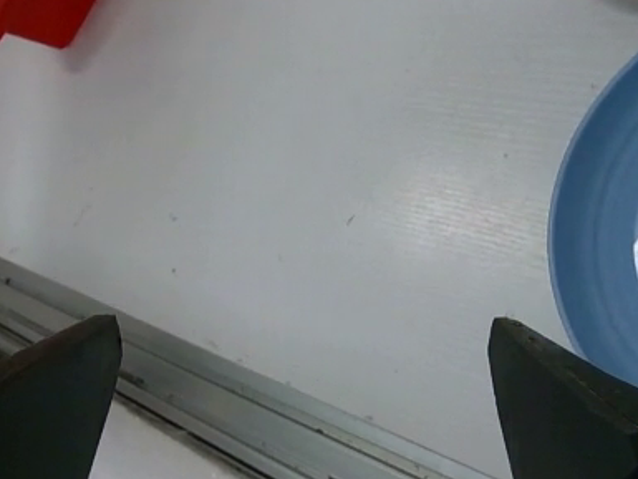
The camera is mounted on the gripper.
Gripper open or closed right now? Open
Report the point-to-point distance between the metal rail at <280, 421> and the point at <512, 189>. Answer in a sentence. The 3D distance between the metal rail at <280, 421> and the point at <512, 189> comes to 7.9 inches.
In this picture, how far from the camera is the point at <426, 201>? Answer in a sentence. The point at <426, 201> appears at a camera distance of 13.9 inches.
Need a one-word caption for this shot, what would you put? Tabletop
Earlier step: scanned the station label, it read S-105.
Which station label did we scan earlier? The station label scanned earlier was S-105.
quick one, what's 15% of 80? It's 12
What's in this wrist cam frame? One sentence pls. A white, slightly marked surface with a blue round dish at the right edge, a red object in the top left corner, a metal rail along the lower left, and two dark gripper fingers at the bottom.
Tell me the distance from the viewpoint to the point at <501, 178>. Answer in a sentence. Seen from the camera, the point at <501, 178> lies at a depth of 12.9 inches.
Looking at this photo, what's the depth of the metal rail at <280, 421>? Answer in a sentence. In camera coordinates, the metal rail at <280, 421> has a depth of 16.0 inches.
